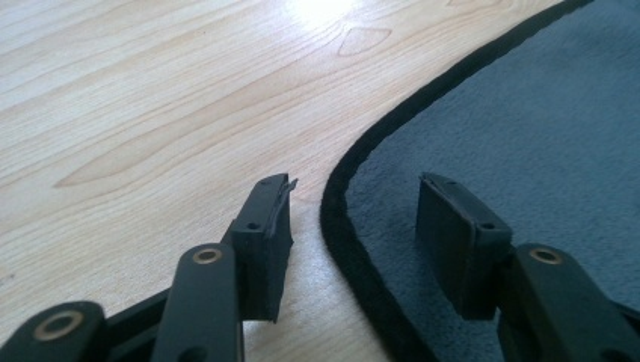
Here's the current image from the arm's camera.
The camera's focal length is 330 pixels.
I'd like the distance from the camera to the cloth at (529, 136). Answer in inches. Format: JSON
=> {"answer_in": 4.7}
Can you tell if pixel (62, 71) is closer to the camera than pixel (506, 261)? Format: JSON
=> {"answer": false}
Depth of pixel (207, 125) from the viewer? Answer in inches. Format: JSON
=> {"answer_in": 5.3}
What distance separates pixel (178, 53) from the camera? Answer in inches. Format: JSON
=> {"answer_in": 5.9}
In three-dimensional space, how far apart are pixel (62, 71) and the cloth at (529, 136)? Answer in inches. Format: JSON
=> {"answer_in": 7.7}
Identify the one closer to the camera: pixel (501, 124) or pixel (412, 311). Format: JSON
=> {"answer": "pixel (412, 311)"}
What distance is pixel (468, 73) from the camera at? Answer in inches. Format: JSON
=> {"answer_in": 5.5}
